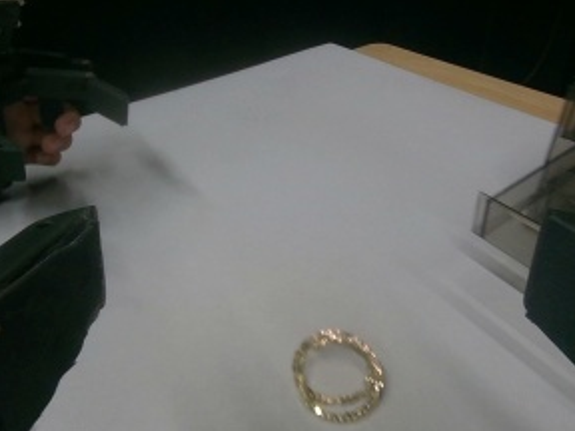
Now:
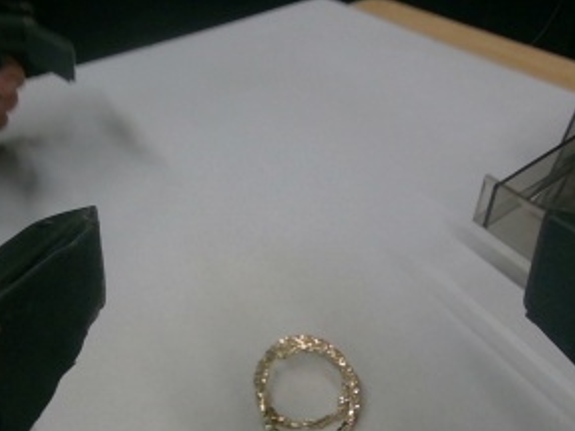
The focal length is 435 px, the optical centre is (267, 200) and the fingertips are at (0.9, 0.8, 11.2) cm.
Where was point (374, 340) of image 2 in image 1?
[392, 333]
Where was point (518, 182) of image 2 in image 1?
[508, 198]
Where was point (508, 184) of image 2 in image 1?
[499, 199]
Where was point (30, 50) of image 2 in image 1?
[90, 99]
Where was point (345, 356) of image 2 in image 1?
[369, 345]
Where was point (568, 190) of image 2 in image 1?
[553, 206]
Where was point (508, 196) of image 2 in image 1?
[500, 210]
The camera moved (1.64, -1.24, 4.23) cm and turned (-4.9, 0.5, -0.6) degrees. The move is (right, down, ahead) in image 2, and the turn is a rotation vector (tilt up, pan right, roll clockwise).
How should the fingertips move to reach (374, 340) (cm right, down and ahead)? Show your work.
Match in image 1: (392, 333)
Lens distortion: small
With the camera's turn undone = (392, 333) rotated by (4.9, -0.5, 0.6) degrees = (384, 294)
Shift in y = 294 - 340 = -46 px
Pixels from centre = 294 - 200 = 94 px
Depth = (focal length × move down - pixels from centre × move ahead) / shift = (435 × (-1.24) - 94 × 4.23) / (-46) = (-539.4 - 397.62) / (-46) = -937.02 / (-46) = 20.4 cm
Right of the camera = (x - centre x) × depth / focal length = (374 - 267) × 20.4 / 435 = 5.0 cm
Down from the camera = (y - centre y) × depth / focal length = (340 - 200) × 20.4 / 435 = 6.6 cm
Offset = (right, down, depth) - fingertips = (5.0, 6.6, 20.4) - (0.9, 0.8, 11.2) = (4.1, 5.8, 9.2) cm
Is that point where the fingertips would close? no
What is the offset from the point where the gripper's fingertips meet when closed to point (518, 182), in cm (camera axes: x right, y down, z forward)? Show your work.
Match in image 1: (508, 198)
Lens distortion: small
With the camera's turn undone = (508, 198) rotated by (4.9, -0.5, 0.6) degrees = (504, 163)
Shift in y = 163 - 182 = -19 px
Pixels from centre = 163 - 200 = -37 px
Depth = (focal length × move down - pixels from centre × move ahead) / shift = (435 × (-1.24) - (-37) × 4.23) / (-19) = (-539.4 - (-156.51)) / (-19) = -382.89 / (-19) = 20.2 cm
Right of the camera = (x - centre x) × depth / focal length = (518 - 267) × 20.2 / 435 = 11.7 cm
Down from the camera = (y - centre y) × depth / focal length = (182 - 200) × 20.2 / 435 = -0.8 cm
Offset = (right, down, depth) - fingertips = (11.7, -0.8, 20.2) - (0.9, 0.8, 11.2) = (10.8, -1.6, 9.0) cm
Is that point where the fingertips would close? no
